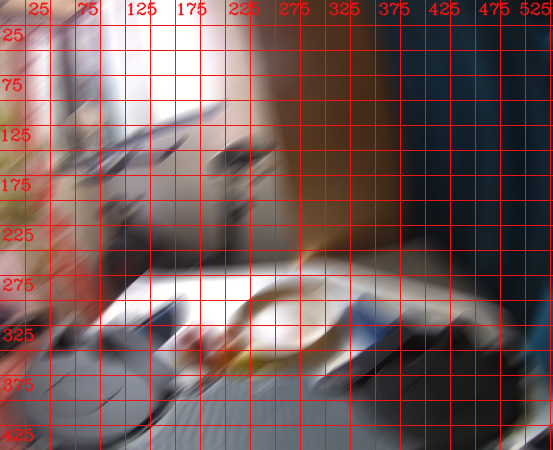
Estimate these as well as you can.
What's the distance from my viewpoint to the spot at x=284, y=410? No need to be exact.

Roughly 48 millimetres.

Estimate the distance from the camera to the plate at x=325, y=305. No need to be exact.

Roughly 473 millimetres.

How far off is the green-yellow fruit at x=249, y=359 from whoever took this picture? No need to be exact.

Roughly 359 millimetres.

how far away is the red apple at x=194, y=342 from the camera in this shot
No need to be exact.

Roughly 397 millimetres.

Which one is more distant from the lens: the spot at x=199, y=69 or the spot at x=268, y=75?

The spot at x=199, y=69.

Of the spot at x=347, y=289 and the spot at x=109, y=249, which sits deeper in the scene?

The spot at x=109, y=249.

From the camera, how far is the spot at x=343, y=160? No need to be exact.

Roughly 577 millimetres.

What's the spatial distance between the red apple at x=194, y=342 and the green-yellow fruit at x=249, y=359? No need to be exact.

Roughly 101 millimetres.

